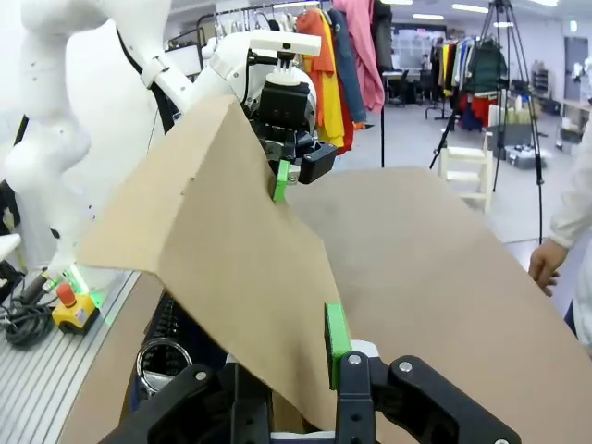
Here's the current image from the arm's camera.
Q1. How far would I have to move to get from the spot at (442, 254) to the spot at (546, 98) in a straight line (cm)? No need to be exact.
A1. Looks like 582cm.

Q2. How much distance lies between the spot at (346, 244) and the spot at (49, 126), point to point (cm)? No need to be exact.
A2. Roughly 64cm.

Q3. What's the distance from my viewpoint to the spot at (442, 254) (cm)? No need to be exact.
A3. 47cm.

